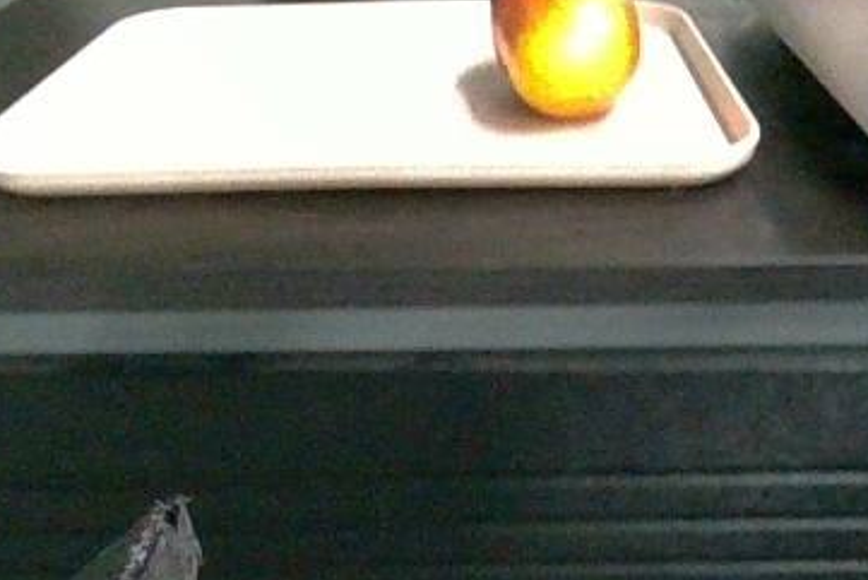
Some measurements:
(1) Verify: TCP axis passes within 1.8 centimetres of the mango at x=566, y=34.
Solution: No
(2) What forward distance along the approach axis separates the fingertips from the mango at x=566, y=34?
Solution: 30.6 centimetres
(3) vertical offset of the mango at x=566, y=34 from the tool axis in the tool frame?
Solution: Down by 3.4 centimetres
